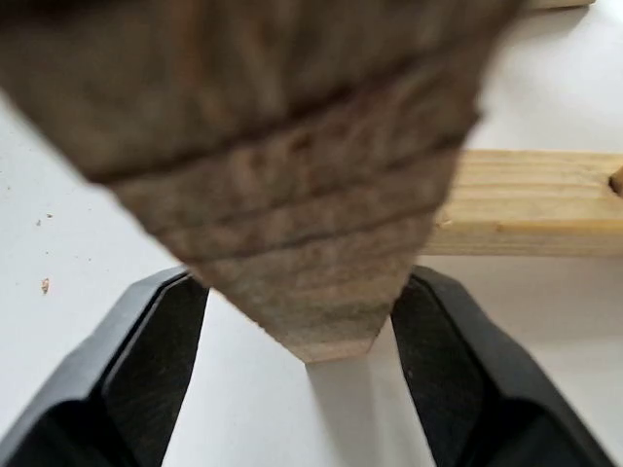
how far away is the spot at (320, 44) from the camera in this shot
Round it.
0.03 m
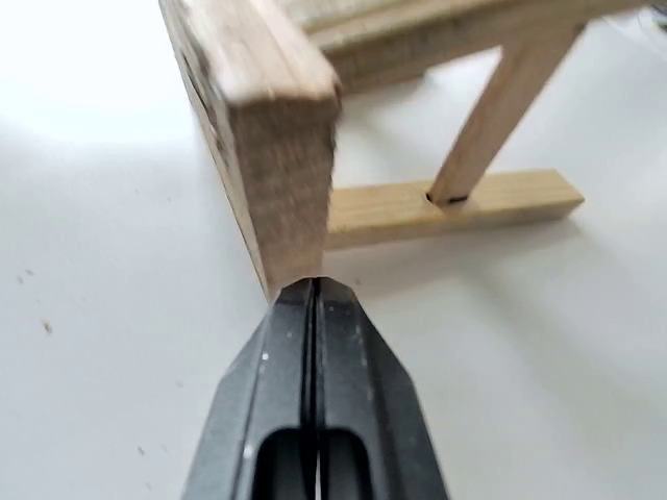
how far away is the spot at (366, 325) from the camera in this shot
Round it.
0.07 m
